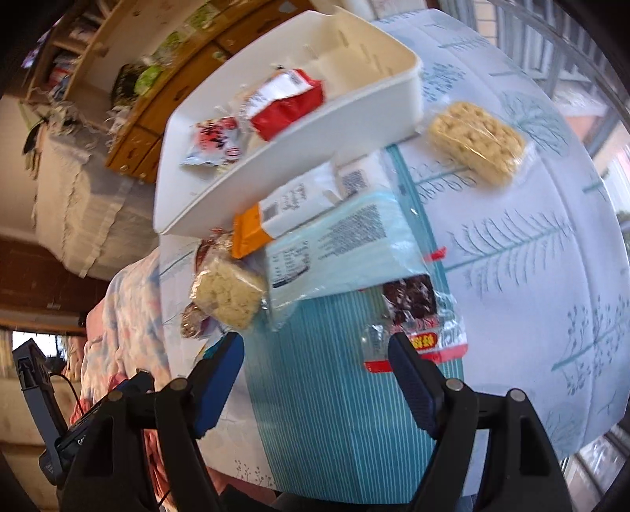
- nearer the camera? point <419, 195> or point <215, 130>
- point <419, 195>
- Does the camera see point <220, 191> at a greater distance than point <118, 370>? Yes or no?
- no
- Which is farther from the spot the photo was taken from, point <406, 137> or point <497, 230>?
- point <406, 137>
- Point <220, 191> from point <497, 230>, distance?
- 24.1 cm
